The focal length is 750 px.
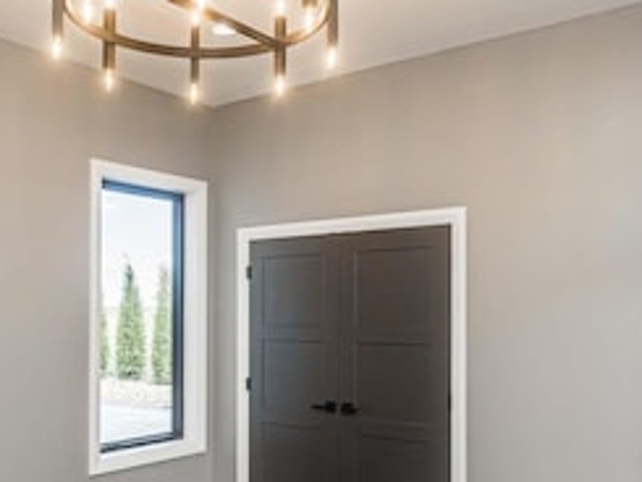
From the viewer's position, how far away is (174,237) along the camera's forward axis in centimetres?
556

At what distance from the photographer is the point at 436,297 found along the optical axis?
4671 mm

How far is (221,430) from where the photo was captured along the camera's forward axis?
5.42 m

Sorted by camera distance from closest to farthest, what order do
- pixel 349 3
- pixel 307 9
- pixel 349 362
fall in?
1. pixel 307 9
2. pixel 349 3
3. pixel 349 362

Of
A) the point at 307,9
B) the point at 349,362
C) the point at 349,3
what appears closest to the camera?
the point at 307,9

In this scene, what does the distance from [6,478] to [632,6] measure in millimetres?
4065

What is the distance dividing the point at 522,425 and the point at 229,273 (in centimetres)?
223

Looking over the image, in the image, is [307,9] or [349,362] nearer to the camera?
[307,9]

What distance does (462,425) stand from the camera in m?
4.52

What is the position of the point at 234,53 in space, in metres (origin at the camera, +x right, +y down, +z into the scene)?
(-0.31, -0.62, 2.62)

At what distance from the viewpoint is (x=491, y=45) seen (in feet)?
15.3

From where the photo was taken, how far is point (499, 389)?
446cm

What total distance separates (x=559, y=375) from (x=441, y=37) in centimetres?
196

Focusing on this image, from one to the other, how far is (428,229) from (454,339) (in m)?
0.67

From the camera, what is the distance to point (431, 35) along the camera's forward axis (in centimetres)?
456

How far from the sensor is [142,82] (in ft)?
16.5

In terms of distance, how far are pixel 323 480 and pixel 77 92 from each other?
116 inches

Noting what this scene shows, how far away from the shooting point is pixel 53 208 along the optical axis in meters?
4.30

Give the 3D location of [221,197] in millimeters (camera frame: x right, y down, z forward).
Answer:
(-759, -310, 5590)

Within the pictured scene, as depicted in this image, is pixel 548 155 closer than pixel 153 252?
Yes

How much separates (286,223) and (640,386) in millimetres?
2295

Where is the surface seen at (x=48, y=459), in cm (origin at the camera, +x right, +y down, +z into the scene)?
(-159, 128, 410)

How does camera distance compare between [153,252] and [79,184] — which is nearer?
[79,184]
